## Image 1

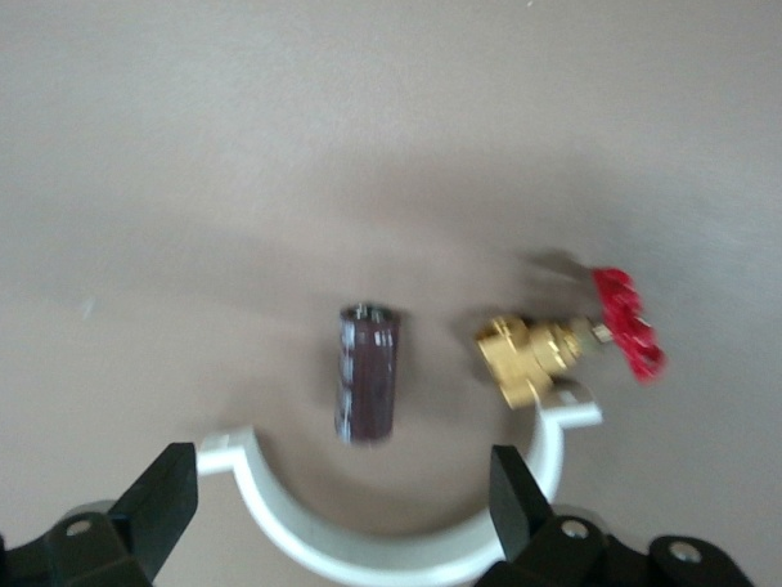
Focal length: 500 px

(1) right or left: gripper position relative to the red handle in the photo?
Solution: left
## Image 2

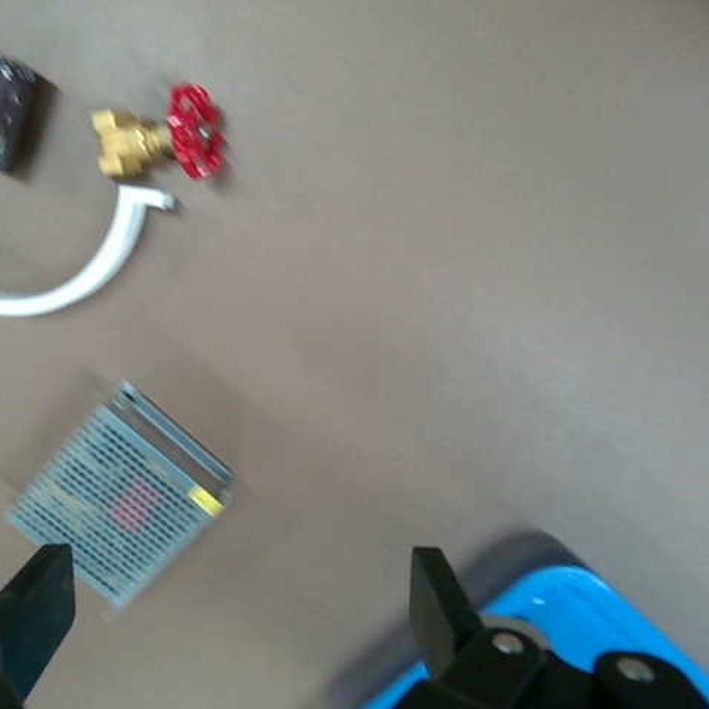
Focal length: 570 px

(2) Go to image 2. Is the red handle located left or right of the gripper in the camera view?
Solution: left
